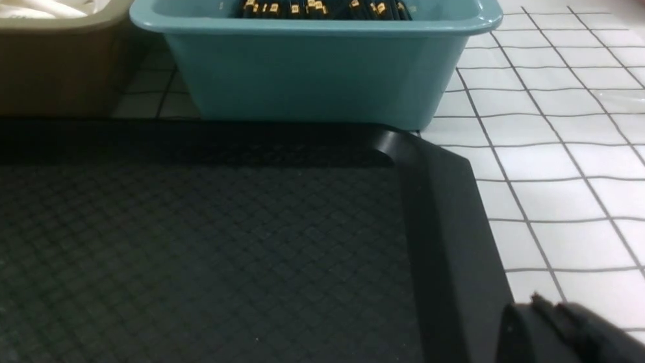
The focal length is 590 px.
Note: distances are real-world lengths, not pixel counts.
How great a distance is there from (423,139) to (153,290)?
0.602 feet

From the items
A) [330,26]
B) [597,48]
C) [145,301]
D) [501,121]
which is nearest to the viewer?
[145,301]

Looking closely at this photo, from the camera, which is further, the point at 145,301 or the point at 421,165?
the point at 421,165

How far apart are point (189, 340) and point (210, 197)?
10.6cm

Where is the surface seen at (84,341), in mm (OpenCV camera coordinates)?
(-109, 73, 271)

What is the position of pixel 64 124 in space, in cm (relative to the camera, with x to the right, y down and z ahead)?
(-17.6, -3.9, 40.7)

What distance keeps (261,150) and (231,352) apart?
16.1 cm

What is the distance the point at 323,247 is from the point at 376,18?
28.6cm

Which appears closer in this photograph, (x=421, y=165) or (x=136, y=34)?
(x=421, y=165)

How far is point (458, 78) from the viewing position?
1.563ft

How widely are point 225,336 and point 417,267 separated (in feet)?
0.337

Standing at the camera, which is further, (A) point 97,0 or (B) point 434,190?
(A) point 97,0

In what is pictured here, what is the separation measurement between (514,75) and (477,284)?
269 millimetres

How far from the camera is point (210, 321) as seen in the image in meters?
0.279

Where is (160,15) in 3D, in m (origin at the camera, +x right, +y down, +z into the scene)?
(-0.097, -0.100, 0.357)

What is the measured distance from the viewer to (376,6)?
1.852ft

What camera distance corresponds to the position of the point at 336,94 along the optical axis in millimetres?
396

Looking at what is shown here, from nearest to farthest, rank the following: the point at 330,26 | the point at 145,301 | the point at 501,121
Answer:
the point at 145,301 < the point at 330,26 < the point at 501,121

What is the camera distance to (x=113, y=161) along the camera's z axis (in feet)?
1.259

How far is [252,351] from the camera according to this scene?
0.266m

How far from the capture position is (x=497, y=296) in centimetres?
25.7

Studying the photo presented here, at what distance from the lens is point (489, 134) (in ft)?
1.346

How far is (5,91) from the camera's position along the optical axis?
0.401m
